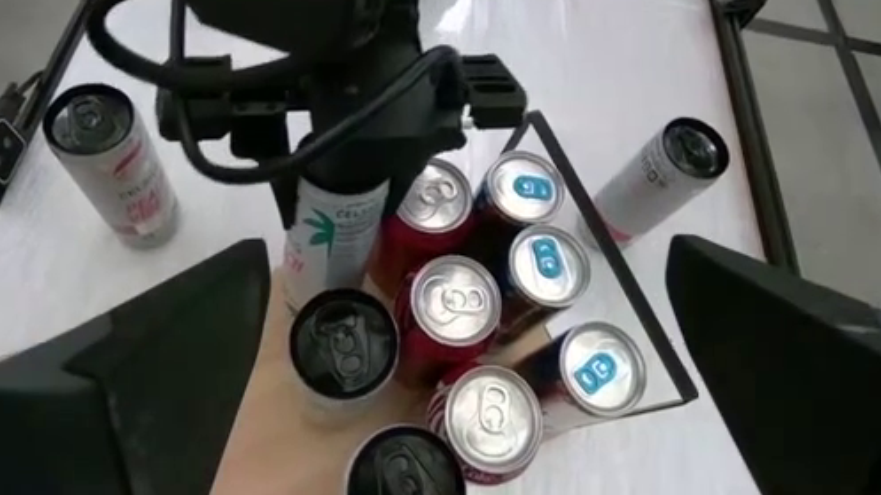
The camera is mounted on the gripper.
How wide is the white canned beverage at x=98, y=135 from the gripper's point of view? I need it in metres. 0.053
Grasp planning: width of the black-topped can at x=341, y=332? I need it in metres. 0.053
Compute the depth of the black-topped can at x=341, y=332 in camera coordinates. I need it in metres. 0.289
